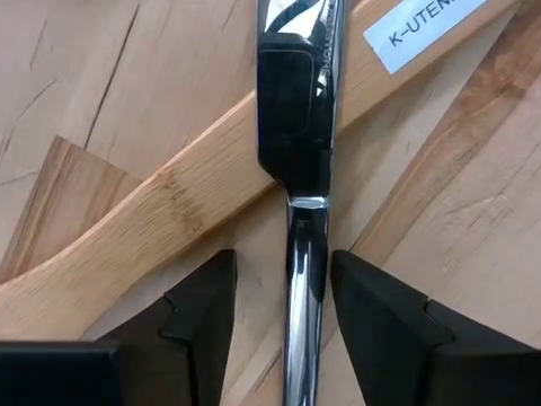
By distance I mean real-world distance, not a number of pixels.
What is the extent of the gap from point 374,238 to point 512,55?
59 millimetres

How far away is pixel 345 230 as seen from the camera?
0.353 feet

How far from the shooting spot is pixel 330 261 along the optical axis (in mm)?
101

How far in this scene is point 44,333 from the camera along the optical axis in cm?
10.5

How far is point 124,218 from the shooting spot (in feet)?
0.321

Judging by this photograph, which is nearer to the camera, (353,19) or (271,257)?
(353,19)

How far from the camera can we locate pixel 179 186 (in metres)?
0.097

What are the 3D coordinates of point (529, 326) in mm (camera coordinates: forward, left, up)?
(123, -84, -40)

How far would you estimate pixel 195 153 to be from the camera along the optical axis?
0.311 ft

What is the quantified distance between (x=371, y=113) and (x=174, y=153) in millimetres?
53

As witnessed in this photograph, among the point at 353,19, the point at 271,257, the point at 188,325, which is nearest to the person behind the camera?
the point at 188,325

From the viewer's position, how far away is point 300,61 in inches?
3.35

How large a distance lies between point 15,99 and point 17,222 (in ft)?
0.111

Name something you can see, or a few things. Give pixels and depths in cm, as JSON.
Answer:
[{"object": "wooden spoon", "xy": [167, 214], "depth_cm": 9.9}, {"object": "black handle", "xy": [296, 124], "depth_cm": 8.9}, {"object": "white label", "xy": [424, 26], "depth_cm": 8.8}]

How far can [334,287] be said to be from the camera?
98 mm

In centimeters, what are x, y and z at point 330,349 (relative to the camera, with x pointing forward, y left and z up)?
(11.8, -1.9, -4.7)

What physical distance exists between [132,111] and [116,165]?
0.015 meters

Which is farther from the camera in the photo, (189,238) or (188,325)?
(189,238)
